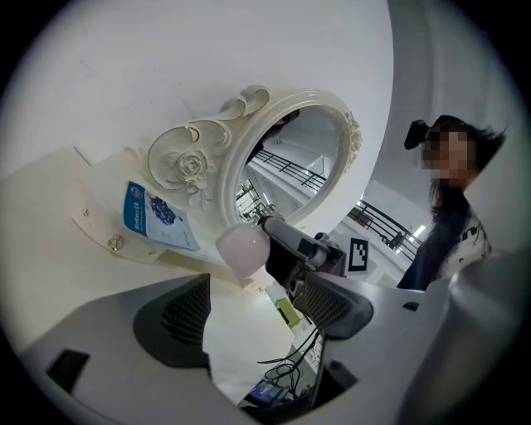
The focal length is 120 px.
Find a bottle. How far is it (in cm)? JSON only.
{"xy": [242, 251], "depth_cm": 15.8}
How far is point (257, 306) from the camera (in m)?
0.462
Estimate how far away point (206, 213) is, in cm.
31.6
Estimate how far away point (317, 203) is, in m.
0.607
